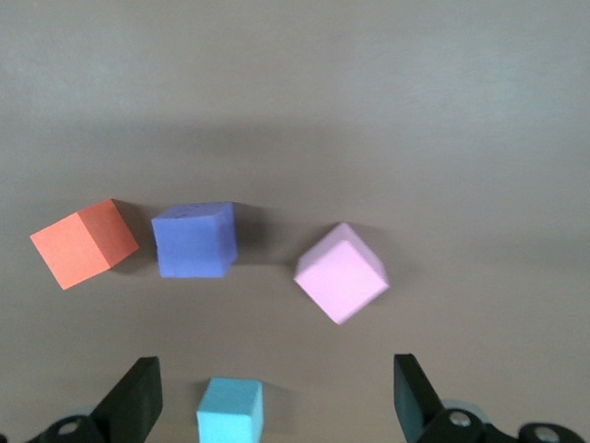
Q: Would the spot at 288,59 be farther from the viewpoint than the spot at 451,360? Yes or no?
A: No
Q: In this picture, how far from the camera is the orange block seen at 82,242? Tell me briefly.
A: The depth is 381 mm.
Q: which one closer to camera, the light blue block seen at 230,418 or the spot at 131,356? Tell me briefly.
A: The light blue block seen at 230,418 is closer to the camera.
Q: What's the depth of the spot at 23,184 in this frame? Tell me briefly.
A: 436 mm or so.
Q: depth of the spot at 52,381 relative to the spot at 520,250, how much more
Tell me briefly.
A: Close to 111 mm.
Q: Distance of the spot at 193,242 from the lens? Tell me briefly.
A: Somewhere near 364 mm.
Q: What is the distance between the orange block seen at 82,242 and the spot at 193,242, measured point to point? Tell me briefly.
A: It comes to 111 mm.
